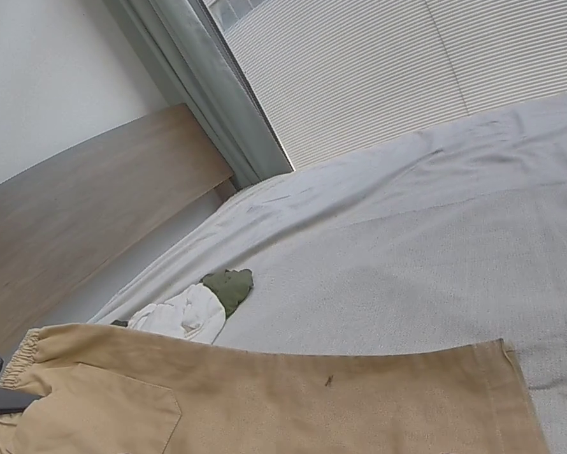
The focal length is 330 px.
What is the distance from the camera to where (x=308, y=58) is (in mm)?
1238

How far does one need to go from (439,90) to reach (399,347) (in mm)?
1077

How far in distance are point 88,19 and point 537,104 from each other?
1641 mm

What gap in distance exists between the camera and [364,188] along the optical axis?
0.68 m

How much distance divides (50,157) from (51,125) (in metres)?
0.17

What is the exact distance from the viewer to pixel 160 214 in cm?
117.5

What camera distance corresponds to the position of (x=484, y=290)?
262mm

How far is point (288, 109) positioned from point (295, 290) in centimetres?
109.9

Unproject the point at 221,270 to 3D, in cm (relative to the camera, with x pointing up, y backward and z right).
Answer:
(-8.5, -64.8, -12.4)

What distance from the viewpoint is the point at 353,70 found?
3.854 ft

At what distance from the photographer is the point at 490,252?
0.30 m

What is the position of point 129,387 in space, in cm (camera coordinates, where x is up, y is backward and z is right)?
(-14.8, -27.4, -15.1)

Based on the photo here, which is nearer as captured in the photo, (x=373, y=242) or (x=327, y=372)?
(x=327, y=372)

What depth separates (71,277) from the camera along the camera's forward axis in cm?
87.3

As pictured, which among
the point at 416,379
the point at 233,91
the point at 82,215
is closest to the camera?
the point at 416,379

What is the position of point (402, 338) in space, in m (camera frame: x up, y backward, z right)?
(-0.092, -0.260, 0.102)

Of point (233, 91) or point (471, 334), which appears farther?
point (233, 91)

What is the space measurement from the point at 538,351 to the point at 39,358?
1.494 ft

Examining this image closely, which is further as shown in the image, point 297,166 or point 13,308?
point 297,166

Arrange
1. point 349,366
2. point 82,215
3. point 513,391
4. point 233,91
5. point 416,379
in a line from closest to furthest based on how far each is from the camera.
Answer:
1. point 513,391
2. point 416,379
3. point 349,366
4. point 82,215
5. point 233,91

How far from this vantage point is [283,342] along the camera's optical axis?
337 millimetres

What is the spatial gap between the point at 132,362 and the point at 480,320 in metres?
0.32

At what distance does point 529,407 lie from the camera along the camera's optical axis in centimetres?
14.1
